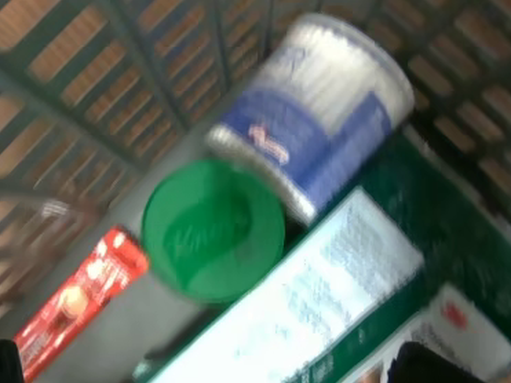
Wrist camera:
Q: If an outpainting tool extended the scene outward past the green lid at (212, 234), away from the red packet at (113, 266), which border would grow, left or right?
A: right
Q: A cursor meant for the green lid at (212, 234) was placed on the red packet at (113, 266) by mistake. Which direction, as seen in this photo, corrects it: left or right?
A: right
